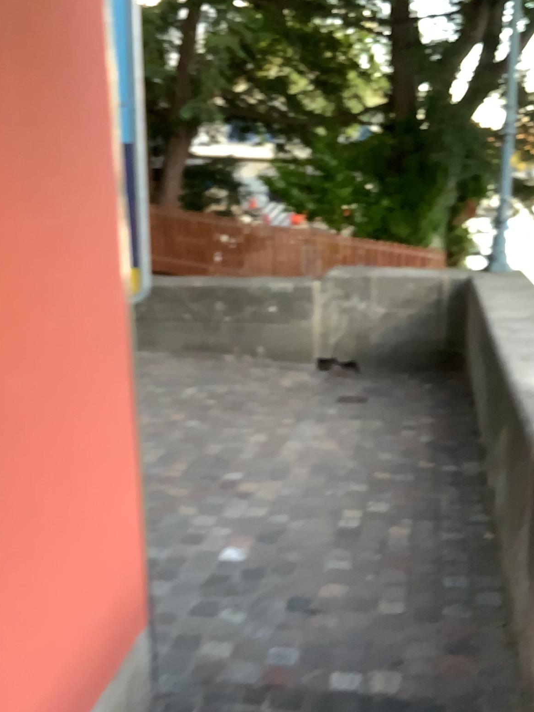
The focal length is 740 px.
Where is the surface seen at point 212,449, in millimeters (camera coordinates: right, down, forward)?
(-299, 513, 4067)

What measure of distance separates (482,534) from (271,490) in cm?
101

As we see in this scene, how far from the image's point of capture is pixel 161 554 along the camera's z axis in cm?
288

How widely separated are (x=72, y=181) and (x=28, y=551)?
714 mm

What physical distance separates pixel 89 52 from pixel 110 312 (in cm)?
55

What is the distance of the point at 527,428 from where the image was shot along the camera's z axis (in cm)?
220

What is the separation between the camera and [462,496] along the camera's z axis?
3.39m

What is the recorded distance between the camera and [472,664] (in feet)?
7.21

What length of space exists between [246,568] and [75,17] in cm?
200

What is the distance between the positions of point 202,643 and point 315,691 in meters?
0.41

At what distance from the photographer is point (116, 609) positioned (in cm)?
178

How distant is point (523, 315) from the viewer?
4.02m

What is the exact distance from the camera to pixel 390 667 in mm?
2187

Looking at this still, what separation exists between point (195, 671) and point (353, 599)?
639 mm

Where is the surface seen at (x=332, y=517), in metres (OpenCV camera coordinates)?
(0.28, 0.70, 3.21)

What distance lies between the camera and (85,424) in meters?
1.58

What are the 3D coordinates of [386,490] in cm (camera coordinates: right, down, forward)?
(57, 64, 350)

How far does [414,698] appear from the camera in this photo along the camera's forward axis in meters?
2.05
